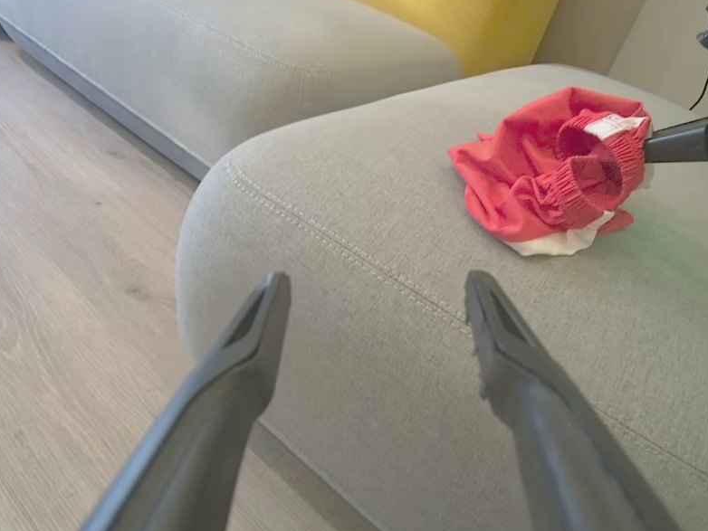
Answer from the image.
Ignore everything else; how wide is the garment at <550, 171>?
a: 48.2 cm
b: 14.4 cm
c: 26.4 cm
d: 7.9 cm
b
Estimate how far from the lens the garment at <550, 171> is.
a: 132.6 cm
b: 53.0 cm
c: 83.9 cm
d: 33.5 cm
d
